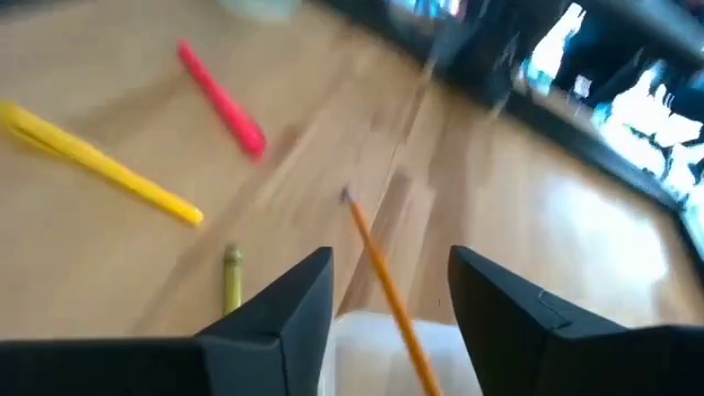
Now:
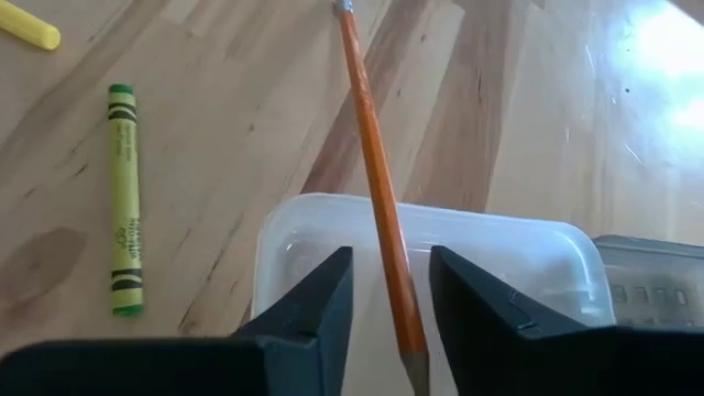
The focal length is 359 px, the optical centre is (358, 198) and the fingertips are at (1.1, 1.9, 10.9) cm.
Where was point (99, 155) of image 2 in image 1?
[218, 288]
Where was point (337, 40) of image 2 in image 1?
[349, 220]
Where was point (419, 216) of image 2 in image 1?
[422, 329]
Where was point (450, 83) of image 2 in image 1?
[429, 238]
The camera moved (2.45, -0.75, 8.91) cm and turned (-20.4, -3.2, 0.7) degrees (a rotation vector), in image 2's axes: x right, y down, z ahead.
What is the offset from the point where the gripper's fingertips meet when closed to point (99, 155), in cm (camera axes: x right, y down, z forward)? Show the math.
In image 1: (218, 288)
Lens distortion: small
Without the rotation = (218, 288) rotated by (20.4, 3.2, -0.7) degrees = (244, 159)
Parallax in x = 244 - 99 = 145 px
Pixels from centre = 244 - 358 = -114 px
Depth = (focal length * move right - pixels from centre * move ahead) / parallax = (359 * 2.45 - (-114) * 8.91) / 145 = (879.55 - (-1015.74)) / 145 = 1895.29 / 145 = 13.1 cm
Right of the camera: about -9.6 cm
Down from the camera: about -1.6 cm
From the fingertips = (right, down, depth) - fingertips = (-9.6, -1.6, 13.1) - (1.1, 1.9, 10.9) = (-10.7, -3.5, 2.2) cm
If I closed now, would that point be between the fingertips? no
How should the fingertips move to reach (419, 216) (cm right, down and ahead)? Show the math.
In image 1: (422, 329)
Lens distortion: small, but the shift is too small to rely on once the turn is undone
Depth: about 15.7 cm
Right of the camera = (x - centre x) * depth / focal length = (419 - 358) * 15.7 / 359 = 2.7 cm
Down from the camera = (y - centre y) * depth / focal length = (216 - 198) * 15.7 / 359 = 0.8 cm
From the fingertips = (right, down, depth) - fingertips = (2.7, 0.8, 15.7) - (1.1, 1.9, 10.9) = (1.6, -1.1, 4.8) cm
If I closed now, would that point be between the fingertips? no
